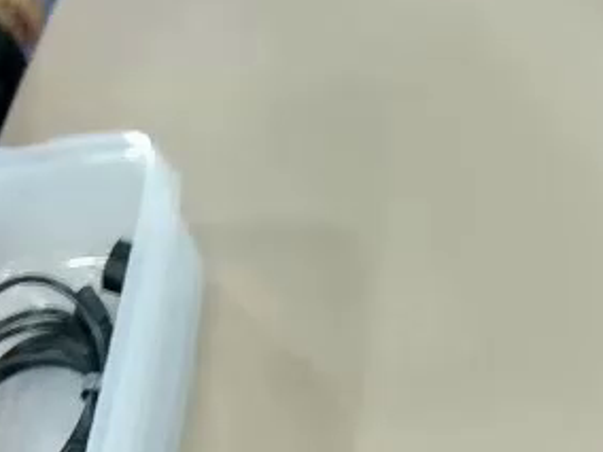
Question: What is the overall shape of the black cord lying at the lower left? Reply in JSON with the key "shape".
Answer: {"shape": "coiled"}

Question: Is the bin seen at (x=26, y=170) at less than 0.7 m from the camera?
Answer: Yes

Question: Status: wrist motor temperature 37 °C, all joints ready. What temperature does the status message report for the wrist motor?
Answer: 37 °C

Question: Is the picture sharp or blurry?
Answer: Somewhat blurry

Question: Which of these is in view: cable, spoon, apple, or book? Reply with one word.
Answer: Cable

